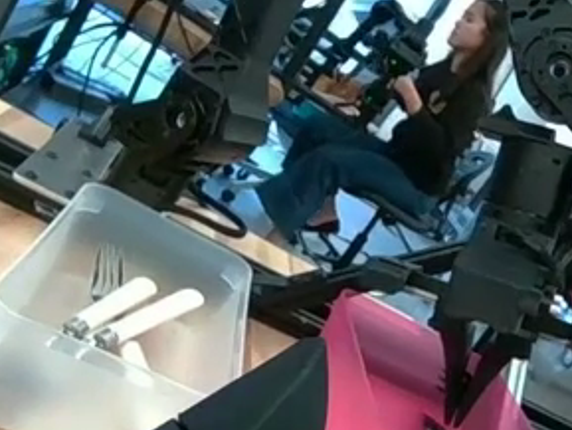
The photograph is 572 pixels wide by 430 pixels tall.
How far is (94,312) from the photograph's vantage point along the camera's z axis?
0.430 meters

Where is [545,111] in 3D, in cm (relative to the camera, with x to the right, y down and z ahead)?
(17.4, -7.0, 41.2)

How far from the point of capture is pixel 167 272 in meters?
0.496

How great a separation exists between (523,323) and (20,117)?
0.502 meters

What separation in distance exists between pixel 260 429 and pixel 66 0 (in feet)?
9.087

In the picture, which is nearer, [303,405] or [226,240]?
[303,405]

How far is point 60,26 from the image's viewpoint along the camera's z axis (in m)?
2.655

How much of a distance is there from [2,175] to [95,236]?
0.094 meters

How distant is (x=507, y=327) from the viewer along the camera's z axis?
360 millimetres

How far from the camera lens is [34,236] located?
0.506 m

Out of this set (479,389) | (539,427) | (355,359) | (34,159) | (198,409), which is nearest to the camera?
(198,409)

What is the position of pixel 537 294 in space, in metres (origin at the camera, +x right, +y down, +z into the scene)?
(0.145, 0.046, 0.350)

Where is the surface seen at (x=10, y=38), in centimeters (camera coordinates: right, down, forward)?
(-79.5, -51.9, 216.3)

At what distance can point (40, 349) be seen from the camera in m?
0.321

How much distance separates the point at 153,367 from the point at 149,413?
0.097m

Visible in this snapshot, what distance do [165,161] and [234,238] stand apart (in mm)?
167

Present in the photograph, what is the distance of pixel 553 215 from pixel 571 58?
10.6cm

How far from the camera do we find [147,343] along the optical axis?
44.6cm

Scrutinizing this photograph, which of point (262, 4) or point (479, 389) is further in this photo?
point (262, 4)

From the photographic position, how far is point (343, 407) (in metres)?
0.447

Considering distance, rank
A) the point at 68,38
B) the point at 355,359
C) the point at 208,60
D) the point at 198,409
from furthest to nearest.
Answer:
the point at 68,38 → the point at 208,60 → the point at 355,359 → the point at 198,409

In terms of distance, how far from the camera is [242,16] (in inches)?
19.91

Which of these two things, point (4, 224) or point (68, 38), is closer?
point (4, 224)
